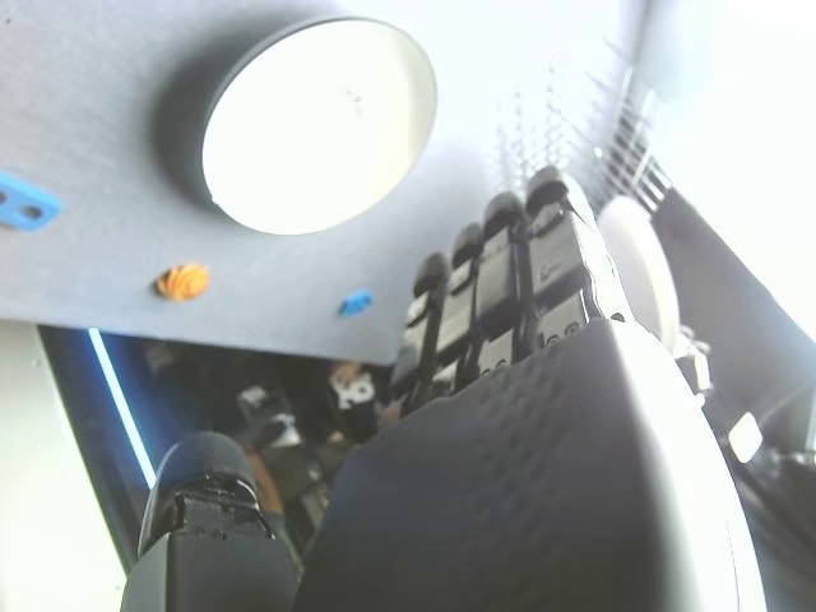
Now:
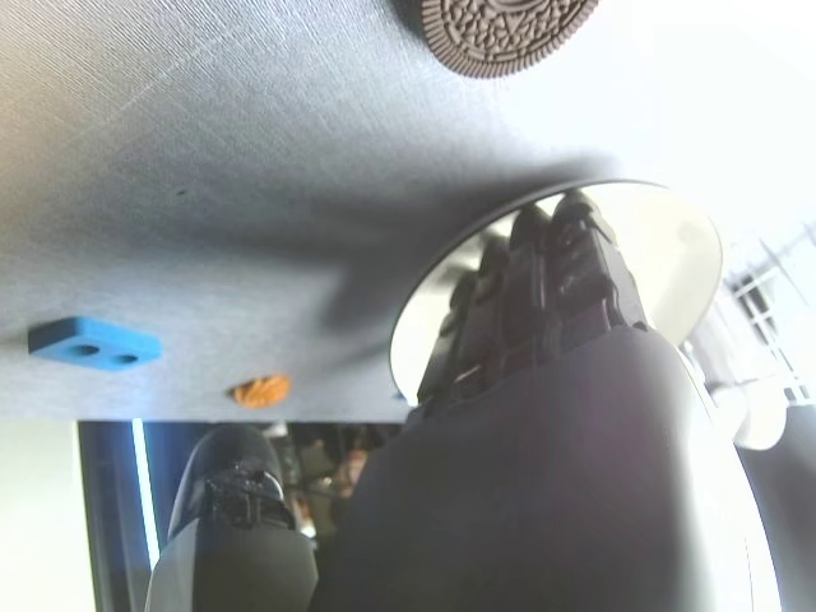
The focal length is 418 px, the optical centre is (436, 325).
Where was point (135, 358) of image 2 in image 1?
[40, 212]
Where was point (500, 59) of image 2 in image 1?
out of view
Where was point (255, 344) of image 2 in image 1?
[144, 211]
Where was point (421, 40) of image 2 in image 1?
out of view
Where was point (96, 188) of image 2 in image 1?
out of view
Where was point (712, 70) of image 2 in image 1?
out of view
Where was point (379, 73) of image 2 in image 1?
out of view
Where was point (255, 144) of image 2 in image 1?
out of view
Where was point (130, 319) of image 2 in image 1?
[23, 169]
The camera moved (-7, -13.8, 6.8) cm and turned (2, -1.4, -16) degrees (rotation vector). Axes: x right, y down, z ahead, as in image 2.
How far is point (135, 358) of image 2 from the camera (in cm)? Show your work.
Match in image 1: (40, 212)
Lens distortion: small
Without the rotation = (40, 212) rotated by (-2, 1.4, 16) degrees = (106, 130)
Parallax in y = 130 - 358 = -228 px
Pixels from centre = 130 - 325 = -195 px
Depth = (focal length * move down - pixels from centre * move ahead) / parallax = (418 * (-13.8) - (-195) * 6.8) / (-228) = (-5768.4 - (-1326)) / (-228) = -4442.4 / (-228) = 19.5 cm
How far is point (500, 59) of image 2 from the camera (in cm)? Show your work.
Match in image 1: out of view, so can't triangulate
Estimated depth ≈ 10.1 cm
